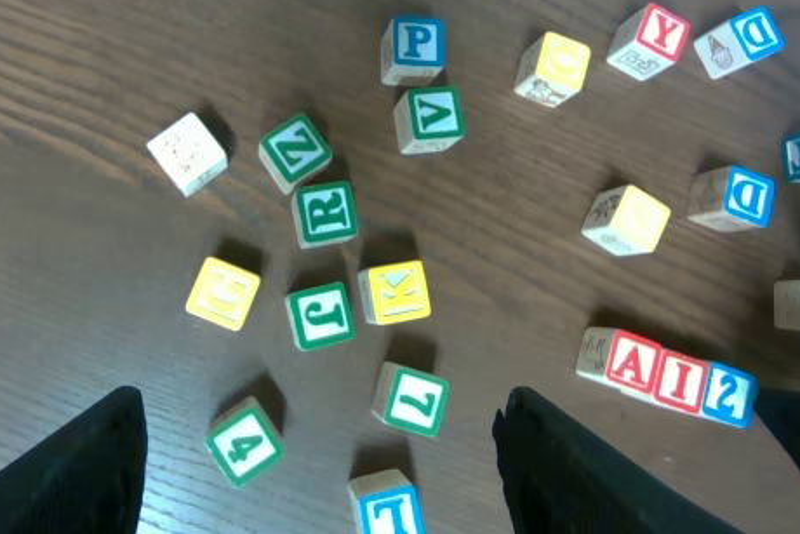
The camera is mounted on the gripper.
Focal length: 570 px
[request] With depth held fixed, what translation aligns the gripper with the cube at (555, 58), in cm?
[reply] 13.9cm to the right / 1.3cm up
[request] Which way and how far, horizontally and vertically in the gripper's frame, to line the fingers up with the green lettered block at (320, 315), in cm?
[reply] 0.1cm to the right / 10.0cm down
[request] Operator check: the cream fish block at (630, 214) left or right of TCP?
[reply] right
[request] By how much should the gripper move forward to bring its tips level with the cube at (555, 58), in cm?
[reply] 26.8cm
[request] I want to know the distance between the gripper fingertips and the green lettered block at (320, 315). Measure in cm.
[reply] 19.7cm
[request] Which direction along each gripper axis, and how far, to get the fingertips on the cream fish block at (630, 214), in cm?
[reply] 17.8cm to the right / 6.5cm down / 22.0cm forward
